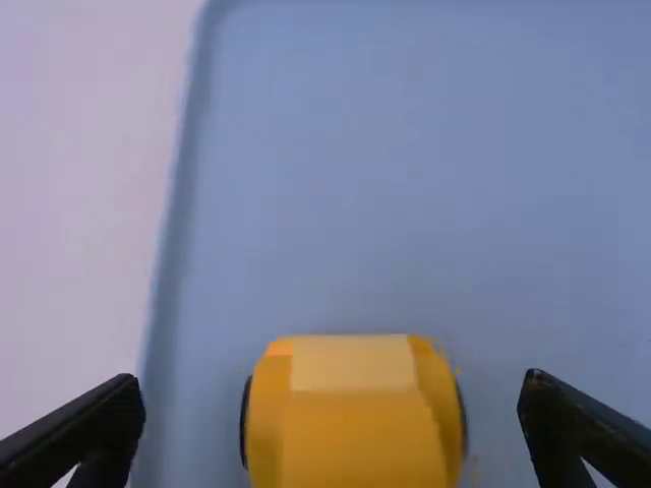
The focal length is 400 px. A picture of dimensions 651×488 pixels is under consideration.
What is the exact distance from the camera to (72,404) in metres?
0.076

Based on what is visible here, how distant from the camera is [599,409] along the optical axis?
71 mm

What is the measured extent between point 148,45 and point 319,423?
19.7 cm

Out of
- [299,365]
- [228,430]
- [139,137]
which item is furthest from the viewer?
[139,137]

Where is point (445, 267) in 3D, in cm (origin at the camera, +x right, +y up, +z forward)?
(4.4, -0.7, 14.8)

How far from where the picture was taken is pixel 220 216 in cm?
15.9

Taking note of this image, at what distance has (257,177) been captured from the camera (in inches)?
6.46

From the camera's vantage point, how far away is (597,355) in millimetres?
136

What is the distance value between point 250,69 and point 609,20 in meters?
0.172

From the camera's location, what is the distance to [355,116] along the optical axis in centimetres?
17.3

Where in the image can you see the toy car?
(356, 438)

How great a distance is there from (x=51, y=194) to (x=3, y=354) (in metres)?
0.066

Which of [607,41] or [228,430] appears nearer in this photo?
[228,430]

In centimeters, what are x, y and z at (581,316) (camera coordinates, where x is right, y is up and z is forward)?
(9.0, -2.4, 14.1)

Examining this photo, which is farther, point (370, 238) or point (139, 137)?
point (139, 137)

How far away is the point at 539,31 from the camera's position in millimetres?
188

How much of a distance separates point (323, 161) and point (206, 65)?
78 millimetres

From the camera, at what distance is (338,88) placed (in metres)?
0.179
